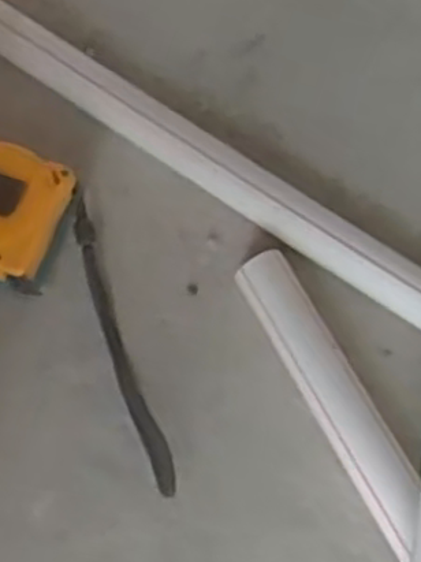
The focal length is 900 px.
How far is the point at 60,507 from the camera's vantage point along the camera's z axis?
16.40 inches

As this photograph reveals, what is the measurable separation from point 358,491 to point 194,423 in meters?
0.079

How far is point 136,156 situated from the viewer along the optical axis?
470mm

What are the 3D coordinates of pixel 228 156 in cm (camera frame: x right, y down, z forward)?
(0.9, -6.3, 45.0)

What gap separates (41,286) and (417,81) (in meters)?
0.235

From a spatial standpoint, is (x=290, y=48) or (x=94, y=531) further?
(x=290, y=48)

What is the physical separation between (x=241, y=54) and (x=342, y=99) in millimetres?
66

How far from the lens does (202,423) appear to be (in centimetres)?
42.6

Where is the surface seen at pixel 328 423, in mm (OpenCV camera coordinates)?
(53, 63, 413)

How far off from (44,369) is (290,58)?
0.718ft

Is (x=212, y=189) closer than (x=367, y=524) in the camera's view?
No

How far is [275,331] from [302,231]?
0.050 metres

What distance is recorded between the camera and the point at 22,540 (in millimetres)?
412

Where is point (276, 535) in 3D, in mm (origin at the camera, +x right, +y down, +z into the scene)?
(29, 108, 406)

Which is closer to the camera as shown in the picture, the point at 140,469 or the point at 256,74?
the point at 140,469

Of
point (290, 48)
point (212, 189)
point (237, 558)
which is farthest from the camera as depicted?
point (290, 48)

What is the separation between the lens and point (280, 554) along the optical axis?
0.404 m

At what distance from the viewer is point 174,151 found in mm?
458

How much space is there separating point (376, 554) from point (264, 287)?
126 millimetres

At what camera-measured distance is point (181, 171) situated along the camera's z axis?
0.459 meters

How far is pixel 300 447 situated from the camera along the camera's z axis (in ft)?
1.386

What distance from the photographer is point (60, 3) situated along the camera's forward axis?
51.3 cm

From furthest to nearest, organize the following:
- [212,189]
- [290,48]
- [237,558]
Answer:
[290,48], [212,189], [237,558]
